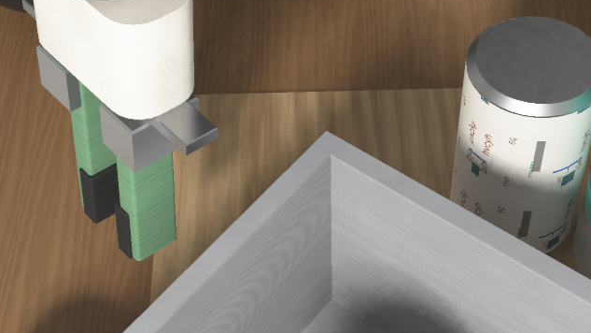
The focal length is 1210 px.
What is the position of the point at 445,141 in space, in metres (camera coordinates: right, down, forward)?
(0.087, -0.014, 0.707)

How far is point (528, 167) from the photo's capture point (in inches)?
23.13

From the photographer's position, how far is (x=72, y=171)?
0.70 metres

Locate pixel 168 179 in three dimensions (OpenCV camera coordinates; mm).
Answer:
(-56, 6, 531)

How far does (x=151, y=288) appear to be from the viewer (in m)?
0.65

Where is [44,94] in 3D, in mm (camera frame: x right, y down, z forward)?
(-155, -45, 745)

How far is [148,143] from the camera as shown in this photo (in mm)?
488

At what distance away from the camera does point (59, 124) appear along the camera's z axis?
0.73m

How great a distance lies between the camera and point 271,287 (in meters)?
0.56

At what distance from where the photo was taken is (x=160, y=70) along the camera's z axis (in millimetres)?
461

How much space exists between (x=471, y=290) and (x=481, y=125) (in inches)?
3.36

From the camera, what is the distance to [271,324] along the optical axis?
58.4cm

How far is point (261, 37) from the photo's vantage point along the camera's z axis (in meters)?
0.77
